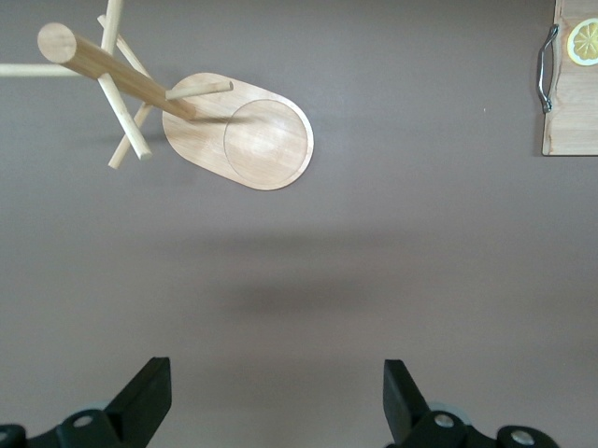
### i need the depth for the surface at [47, 251]
(in centimeters)
54.1

### If I'm looking through this camera, how far away is the surface at [193, 311], in centimeters?
56.0

### I'd like the distance from the camera to the surface at [67, 164]. (in centimeters)
52.2

### how far away is the surface at [243, 220] from the camera in this shot
(in centimeters)
53.8

